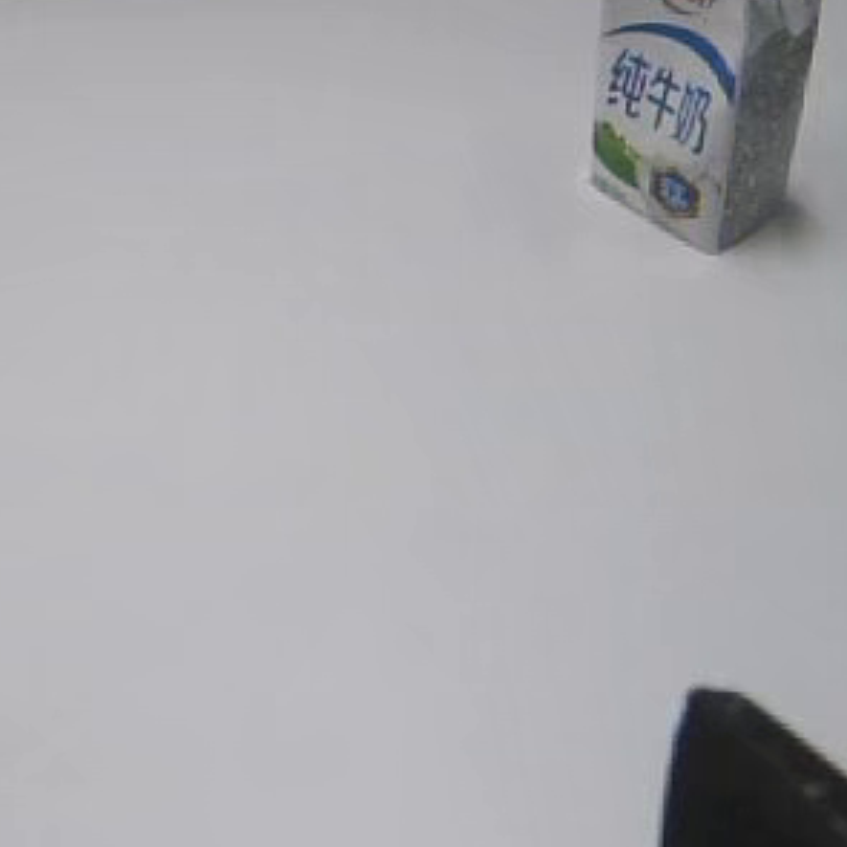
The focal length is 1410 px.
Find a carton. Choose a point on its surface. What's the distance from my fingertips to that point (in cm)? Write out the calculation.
Where the fingertips would meet: pixel (302, 787), depth ~ 12.0 cm
Carton: pixel (707, 70), depth ~ 44.4 cm
Forward = object depth - fingertip depth = 44.4 - 12.0 = 32.4 cm
Right of the fingertips ~ 13.3 cm
Down from the fingertips ~ -14.0 cm
Distance = sqrt(forward**2 + right**2 + down**2) = sqrt(32.4**2 + 13.3**2 + (-14.0)**2) = 37.7 cm
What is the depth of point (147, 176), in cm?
56.2
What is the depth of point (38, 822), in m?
0.374
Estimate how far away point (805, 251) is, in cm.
48.8
